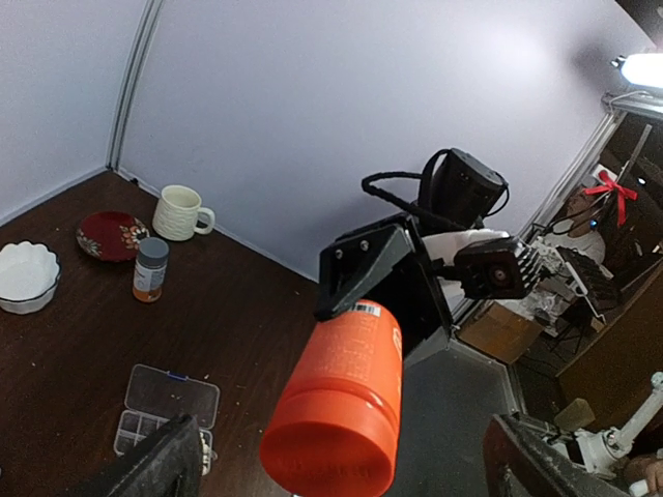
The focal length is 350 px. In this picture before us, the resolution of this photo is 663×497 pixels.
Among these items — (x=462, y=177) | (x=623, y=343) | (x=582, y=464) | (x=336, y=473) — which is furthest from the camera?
(x=623, y=343)

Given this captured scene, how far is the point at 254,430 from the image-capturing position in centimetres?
46.5

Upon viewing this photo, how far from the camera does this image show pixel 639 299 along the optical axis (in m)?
2.144

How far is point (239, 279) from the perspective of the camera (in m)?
0.710

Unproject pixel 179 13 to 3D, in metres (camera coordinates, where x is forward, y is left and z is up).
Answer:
(0.619, 0.379, 0.574)

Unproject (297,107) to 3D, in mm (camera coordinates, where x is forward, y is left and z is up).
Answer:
(699, 94, 326)

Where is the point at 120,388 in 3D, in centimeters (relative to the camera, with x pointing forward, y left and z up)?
(40.4, 31.3, -18.4)

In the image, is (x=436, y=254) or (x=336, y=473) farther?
(x=436, y=254)

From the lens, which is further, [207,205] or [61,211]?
[207,205]

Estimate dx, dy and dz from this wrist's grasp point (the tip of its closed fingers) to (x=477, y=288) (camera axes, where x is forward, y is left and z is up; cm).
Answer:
(12.2, -8.7, 3.4)

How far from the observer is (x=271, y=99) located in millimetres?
698

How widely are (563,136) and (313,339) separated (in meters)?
0.748

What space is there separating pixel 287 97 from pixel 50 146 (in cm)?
54.2

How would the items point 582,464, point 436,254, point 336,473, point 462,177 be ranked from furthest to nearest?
point 582,464 > point 462,177 > point 436,254 > point 336,473

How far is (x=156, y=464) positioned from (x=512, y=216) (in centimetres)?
81.6

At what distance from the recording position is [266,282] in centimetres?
74.3

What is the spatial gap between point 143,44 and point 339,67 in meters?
0.493

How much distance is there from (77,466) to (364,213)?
0.720 meters

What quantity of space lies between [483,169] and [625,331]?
2.945 meters

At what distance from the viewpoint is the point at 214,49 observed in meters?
0.655

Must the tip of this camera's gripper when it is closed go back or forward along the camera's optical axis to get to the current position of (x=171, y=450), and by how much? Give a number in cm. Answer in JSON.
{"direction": "back", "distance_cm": 2.1}

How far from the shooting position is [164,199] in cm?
64.6

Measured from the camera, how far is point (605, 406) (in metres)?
1.972

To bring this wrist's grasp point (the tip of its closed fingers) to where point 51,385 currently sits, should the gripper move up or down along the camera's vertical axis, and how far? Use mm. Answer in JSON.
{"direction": "down", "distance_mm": 121}

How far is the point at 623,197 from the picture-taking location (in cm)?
46.8

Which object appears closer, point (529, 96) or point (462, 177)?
point (462, 177)

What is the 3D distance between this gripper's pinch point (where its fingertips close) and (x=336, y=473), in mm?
29
